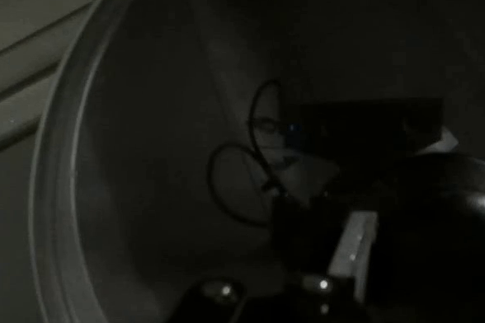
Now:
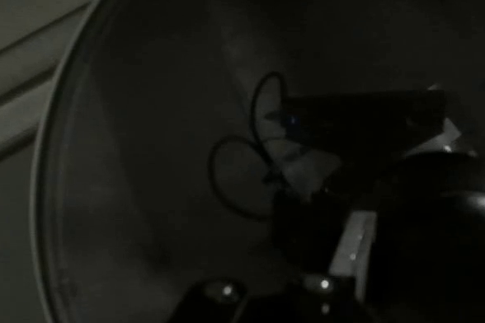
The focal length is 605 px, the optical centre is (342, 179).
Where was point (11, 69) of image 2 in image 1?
[51, 45]
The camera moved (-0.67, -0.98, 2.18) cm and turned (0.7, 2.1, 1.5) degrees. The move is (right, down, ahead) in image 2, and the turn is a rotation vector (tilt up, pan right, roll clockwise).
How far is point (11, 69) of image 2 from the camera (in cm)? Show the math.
Match in image 1: (51, 45)
Lens distortion: small
Corrected for the turn = (51, 45) rotated by (-0.7, -2.1, -1.5) degrees = (21, 58)
Shift in y = 58 − 69 = -11 px
Pixels from centre = 58 − 179 = -121 px
Depth = (focal length × move down − pixels from centre × move ahead) ÷ shift = (605 × (-0.98) − (-121) × 2.18) ÷ (-11) = (-592.9 − (-263.78)) ÷ (-11) = -329.12 ÷ (-11) = 29.9 cm
